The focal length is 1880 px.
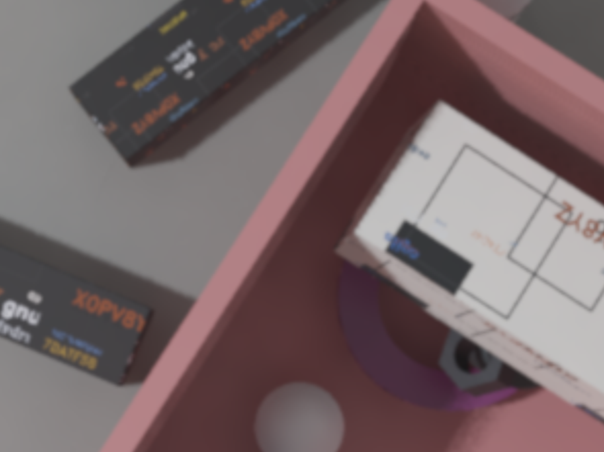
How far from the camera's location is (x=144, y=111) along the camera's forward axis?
0.96 m

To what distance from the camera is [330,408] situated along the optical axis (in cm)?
94.9

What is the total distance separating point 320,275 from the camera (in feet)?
3.25

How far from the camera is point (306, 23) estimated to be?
975 millimetres

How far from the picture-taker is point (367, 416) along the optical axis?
3.233 ft

